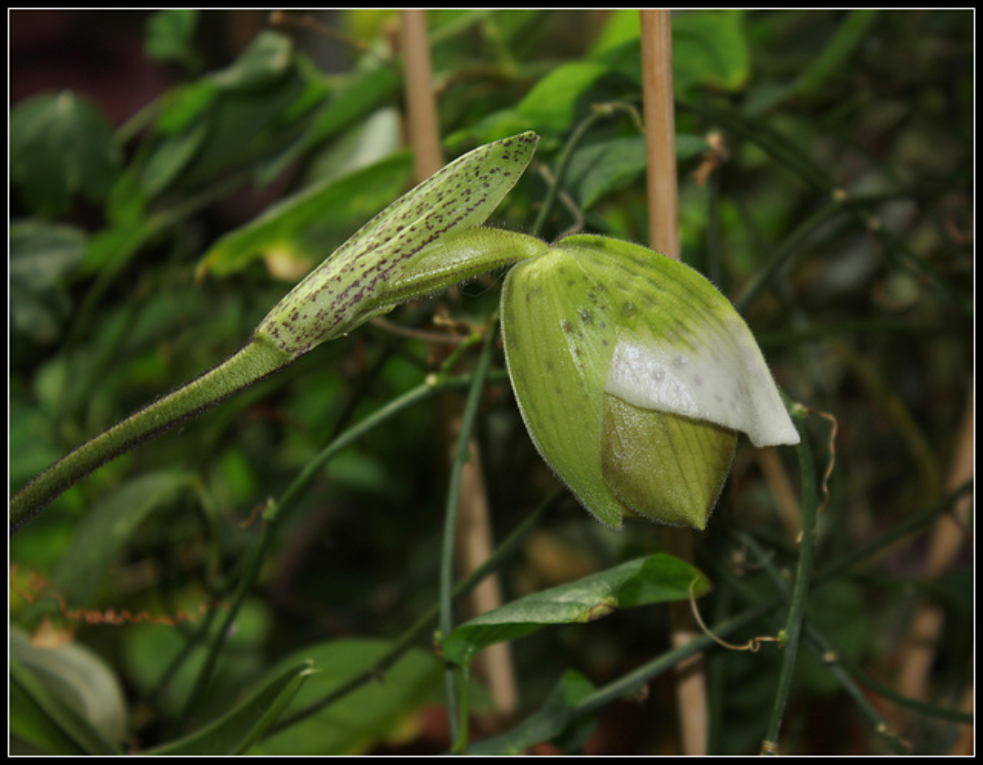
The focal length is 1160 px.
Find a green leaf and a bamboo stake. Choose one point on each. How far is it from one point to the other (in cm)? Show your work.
Green leaf: pixel (407, 249), depth ~ 17.7 cm
Bamboo stake: pixel (665, 243), depth ~ 19.4 cm
Offset across the image ~ 4.2 cm
Depth offset = 19.4 - 17.7 = 1.7 cm
Distance = sqrt(offset across the image**2 + depth offset**2) = sqrt(4.2**2 + 1.7**2) = 4.5 cm
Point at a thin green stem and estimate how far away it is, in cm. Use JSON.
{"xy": [452, 526], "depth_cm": 20.2}
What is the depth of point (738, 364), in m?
0.175
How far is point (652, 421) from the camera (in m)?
0.176
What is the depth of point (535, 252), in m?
0.183
